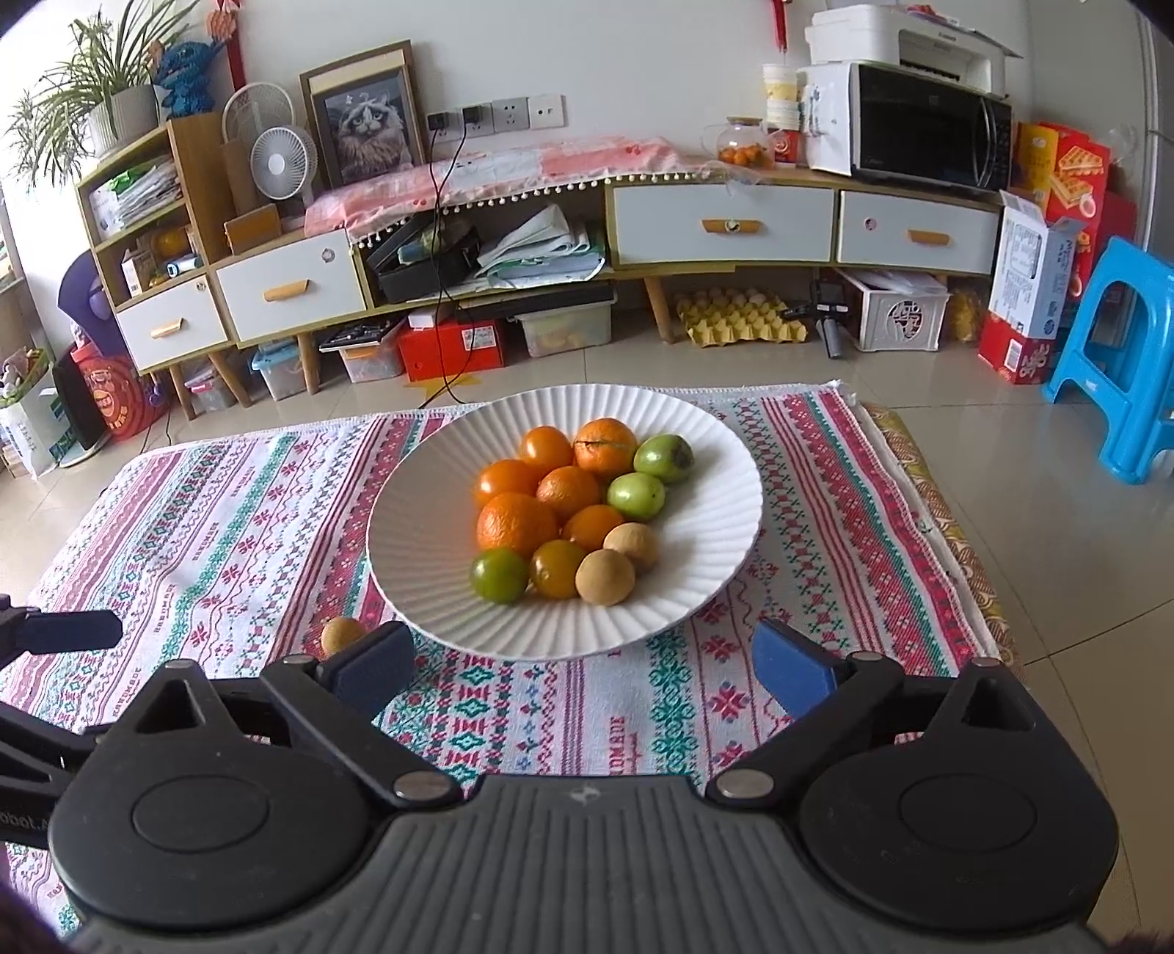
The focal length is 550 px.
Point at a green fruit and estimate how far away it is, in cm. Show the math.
Location: (499, 574)
Endpoints: (469, 575), (528, 575)
Size in the image = 528 - 469 = 59 px
Physical size ≈ 2.8 cm
Distance = focal length × physical size / size in the image = 550 × 2.8 / 59 = 26.1 cm
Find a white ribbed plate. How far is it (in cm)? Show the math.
Location: (422, 538)
Endpoints: (369, 559), (760, 484)
Size in the image = √((760 - 369)² + (559 - 484)²) = 398 px
Physical size ≈ 20.5 cm
Distance = focal length × physical size / size in the image = 550 × 20.5 / 398 = 28.3 cm
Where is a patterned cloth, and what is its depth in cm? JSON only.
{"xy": [221, 551], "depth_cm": 34.0}
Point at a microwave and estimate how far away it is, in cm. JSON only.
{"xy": [874, 120], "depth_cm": 78.6}
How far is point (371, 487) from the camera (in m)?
0.367
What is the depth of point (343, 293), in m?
1.066
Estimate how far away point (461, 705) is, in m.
0.242
